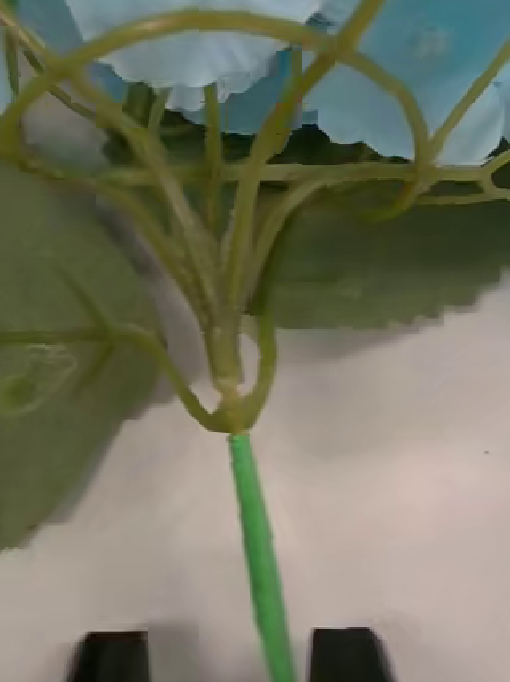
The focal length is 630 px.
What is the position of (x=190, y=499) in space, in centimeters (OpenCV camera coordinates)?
(-1.2, 2.8, 11.1)

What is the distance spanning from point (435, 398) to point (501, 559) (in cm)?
3.0

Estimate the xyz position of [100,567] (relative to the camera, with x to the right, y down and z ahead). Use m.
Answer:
(-0.026, 0.038, 0.106)

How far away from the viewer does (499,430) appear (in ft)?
0.385

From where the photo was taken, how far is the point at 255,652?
0.109 metres

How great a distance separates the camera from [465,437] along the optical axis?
0.382ft

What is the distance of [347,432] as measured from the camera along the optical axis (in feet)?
0.376

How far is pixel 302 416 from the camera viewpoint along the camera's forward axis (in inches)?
4.40

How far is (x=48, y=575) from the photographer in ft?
0.352

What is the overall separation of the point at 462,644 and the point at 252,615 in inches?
1.42

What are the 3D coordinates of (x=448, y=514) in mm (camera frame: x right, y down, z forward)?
(33, 30, 112)

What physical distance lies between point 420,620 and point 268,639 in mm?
26

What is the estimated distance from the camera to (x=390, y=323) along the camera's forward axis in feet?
0.387

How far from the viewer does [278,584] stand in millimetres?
110

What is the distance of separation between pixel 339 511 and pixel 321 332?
3.2cm

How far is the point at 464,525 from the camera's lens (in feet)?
0.367

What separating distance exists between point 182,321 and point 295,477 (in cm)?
3.4
